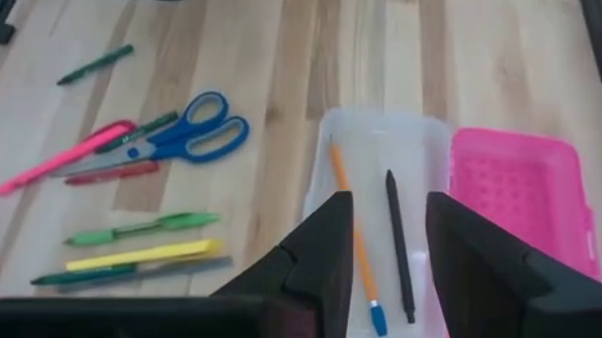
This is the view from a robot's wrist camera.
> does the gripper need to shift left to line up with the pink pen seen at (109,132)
Yep.
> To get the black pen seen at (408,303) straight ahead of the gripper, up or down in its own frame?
down
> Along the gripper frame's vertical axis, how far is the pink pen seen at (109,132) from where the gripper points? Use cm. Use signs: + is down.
9.9
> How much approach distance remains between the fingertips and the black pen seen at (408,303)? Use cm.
21.6
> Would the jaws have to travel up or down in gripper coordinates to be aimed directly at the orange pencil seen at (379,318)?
down
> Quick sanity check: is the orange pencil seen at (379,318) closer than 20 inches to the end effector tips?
Yep.
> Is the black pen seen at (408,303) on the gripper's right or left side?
right
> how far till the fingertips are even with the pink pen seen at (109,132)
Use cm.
31.9
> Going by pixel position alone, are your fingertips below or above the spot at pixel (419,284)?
Above.
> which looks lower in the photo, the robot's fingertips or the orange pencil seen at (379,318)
The orange pencil seen at (379,318).
